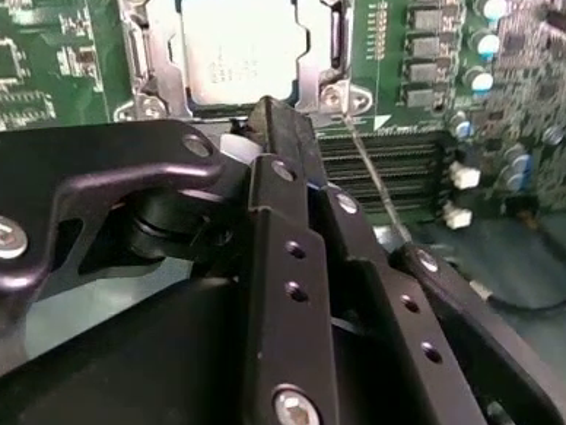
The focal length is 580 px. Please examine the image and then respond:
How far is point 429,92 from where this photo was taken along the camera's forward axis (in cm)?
22.5

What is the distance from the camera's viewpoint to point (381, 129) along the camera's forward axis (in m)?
0.240

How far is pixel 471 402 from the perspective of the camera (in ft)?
0.268

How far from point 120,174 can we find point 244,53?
12.6cm

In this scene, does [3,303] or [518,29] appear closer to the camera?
[3,303]

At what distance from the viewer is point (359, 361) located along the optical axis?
88 mm

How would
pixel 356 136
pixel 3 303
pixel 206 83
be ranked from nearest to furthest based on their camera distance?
pixel 3 303 < pixel 206 83 < pixel 356 136

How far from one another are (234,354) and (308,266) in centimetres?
2.3

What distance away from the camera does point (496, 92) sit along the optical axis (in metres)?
0.235

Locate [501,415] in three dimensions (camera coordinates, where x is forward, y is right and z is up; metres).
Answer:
(0.103, 0.037, -0.034)

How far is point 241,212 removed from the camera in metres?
0.108

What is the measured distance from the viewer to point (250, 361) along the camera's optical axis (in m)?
0.068

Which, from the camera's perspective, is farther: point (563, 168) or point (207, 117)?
point (563, 168)

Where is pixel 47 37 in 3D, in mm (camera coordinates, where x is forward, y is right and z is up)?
(204, -87, 65)

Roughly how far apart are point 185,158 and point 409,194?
0.169 metres

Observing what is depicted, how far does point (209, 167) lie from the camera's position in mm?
108

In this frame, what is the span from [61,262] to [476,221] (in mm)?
219

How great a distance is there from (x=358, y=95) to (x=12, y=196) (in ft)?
0.565

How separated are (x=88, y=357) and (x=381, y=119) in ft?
0.625

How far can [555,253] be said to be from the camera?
250mm

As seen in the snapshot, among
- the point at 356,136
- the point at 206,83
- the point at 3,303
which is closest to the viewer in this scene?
the point at 3,303

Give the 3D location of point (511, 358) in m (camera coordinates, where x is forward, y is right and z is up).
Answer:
(0.104, 0.039, -0.025)

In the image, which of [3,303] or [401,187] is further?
[401,187]
